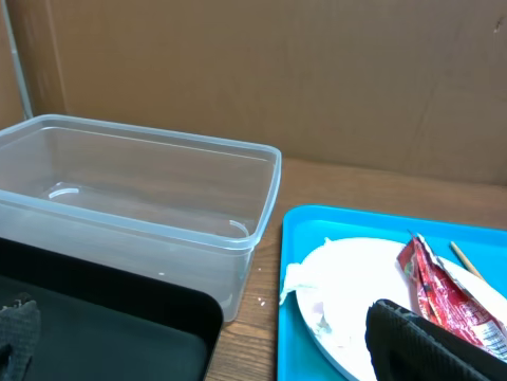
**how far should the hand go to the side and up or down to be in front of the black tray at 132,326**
Slide 6.0 cm to the left and 15.5 cm down.

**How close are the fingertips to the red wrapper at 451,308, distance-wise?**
roughly 29.0 cm

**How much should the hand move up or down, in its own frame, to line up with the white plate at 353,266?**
The up/down move of the end effector in its own frame that lines it up with the white plate at 353,266 is 14.8 cm down.

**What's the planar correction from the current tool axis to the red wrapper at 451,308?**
In the gripper frame, pointing the fingers straight at the red wrapper at 451,308 calls for a shift of 20.8 cm to the right and 14.2 cm down.

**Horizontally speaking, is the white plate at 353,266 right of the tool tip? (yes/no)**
yes

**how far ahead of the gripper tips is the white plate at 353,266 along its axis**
Something like 20.8 cm.

